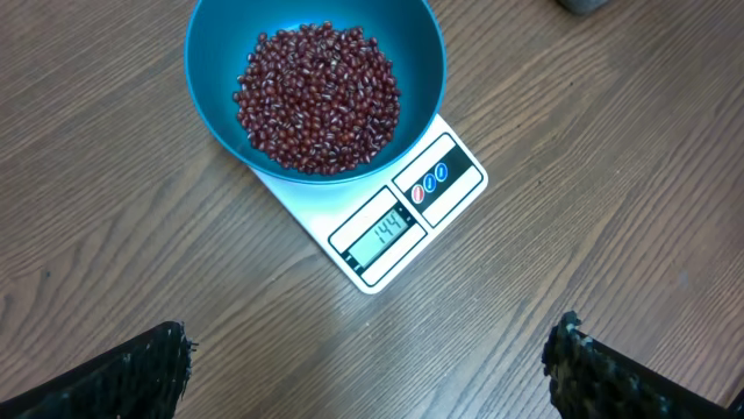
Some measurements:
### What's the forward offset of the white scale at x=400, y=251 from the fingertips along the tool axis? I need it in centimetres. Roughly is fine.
20 centimetres

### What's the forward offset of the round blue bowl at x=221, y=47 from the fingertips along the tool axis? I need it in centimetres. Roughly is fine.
22 centimetres

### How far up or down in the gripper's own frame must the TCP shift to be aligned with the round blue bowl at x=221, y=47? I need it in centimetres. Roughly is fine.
up by 6 centimetres

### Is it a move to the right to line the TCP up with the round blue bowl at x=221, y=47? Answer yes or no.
no

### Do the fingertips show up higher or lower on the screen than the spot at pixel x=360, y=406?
higher

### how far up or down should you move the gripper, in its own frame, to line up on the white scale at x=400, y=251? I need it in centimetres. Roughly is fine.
down by 10 centimetres

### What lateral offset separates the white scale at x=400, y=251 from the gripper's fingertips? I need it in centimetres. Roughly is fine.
right by 2 centimetres

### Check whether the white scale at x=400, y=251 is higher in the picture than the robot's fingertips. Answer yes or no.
yes

